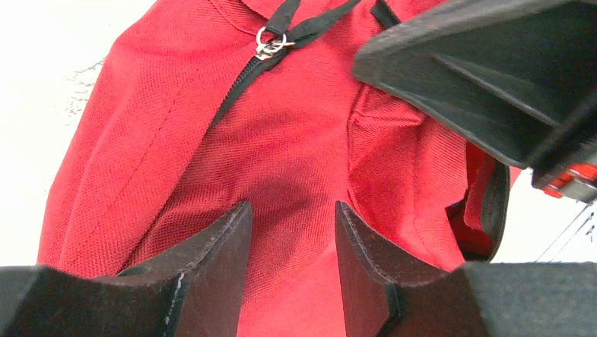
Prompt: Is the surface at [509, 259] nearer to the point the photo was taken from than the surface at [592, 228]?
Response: yes

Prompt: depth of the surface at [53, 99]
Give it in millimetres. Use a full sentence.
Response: The distance from the camera to the surface at [53, 99] comes out to 185 mm.

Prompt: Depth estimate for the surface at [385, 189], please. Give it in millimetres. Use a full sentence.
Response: The distance from the camera to the surface at [385, 189] comes out to 177 mm.

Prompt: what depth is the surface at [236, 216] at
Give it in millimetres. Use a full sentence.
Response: The photo places the surface at [236, 216] at a depth of 122 mm.

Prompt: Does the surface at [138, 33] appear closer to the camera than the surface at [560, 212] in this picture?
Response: yes

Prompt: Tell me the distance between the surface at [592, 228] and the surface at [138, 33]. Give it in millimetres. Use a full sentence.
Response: The direct distance between the surface at [592, 228] and the surface at [138, 33] works out to 830 mm.

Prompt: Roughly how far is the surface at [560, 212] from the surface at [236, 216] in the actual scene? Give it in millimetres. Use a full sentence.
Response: The distance of the surface at [560, 212] from the surface at [236, 216] is about 656 mm.

